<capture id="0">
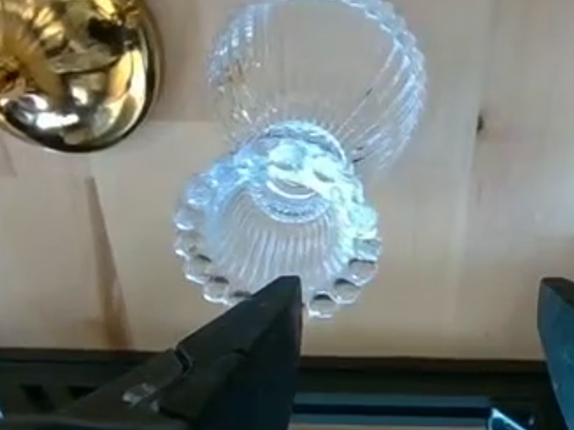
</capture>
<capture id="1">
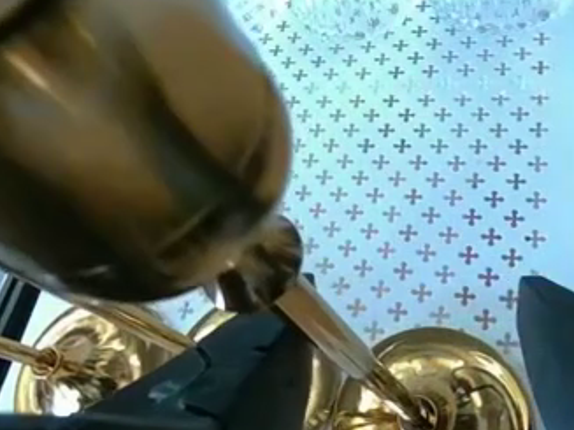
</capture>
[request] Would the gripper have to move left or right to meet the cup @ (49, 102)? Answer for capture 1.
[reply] left
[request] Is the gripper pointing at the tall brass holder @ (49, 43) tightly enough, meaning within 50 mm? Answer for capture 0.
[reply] no
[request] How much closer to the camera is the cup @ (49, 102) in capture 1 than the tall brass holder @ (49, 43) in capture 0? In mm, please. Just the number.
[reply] 120
